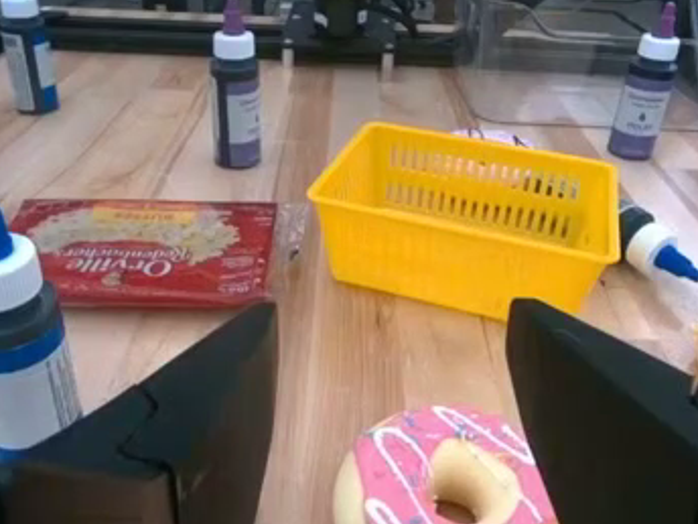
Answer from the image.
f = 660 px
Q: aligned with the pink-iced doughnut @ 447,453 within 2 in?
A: nope
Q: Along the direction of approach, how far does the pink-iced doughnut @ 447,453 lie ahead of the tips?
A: 9.7 cm
